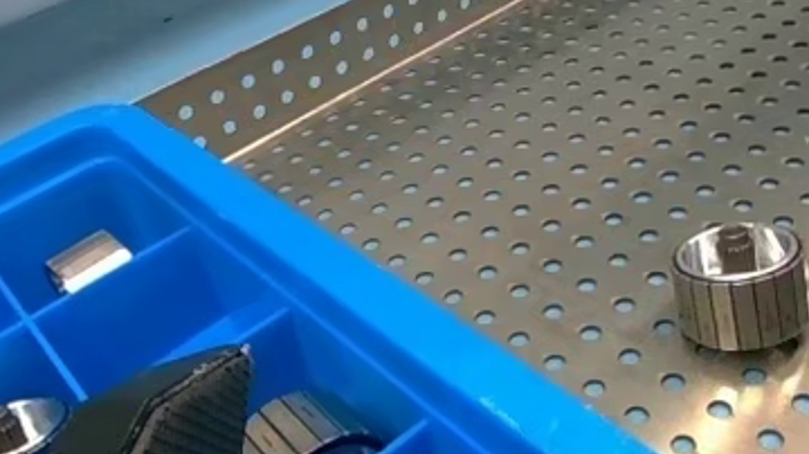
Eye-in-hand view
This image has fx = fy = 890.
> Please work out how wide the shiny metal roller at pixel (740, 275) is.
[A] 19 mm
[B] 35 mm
B
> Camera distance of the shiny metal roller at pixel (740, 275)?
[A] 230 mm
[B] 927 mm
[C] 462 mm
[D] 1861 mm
A
